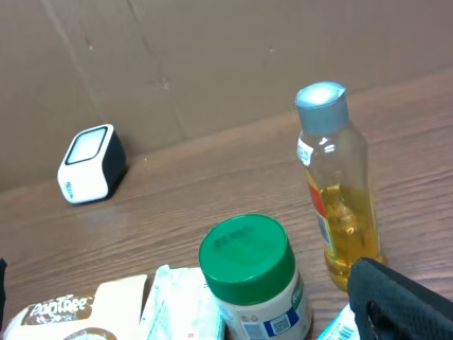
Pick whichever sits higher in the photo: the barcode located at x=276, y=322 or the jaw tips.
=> the jaw tips
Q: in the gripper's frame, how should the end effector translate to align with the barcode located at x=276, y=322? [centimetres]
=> 6.1 to the right, 13.1 down
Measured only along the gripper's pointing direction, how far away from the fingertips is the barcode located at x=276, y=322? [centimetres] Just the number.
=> 8.9
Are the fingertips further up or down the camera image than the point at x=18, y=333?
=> up
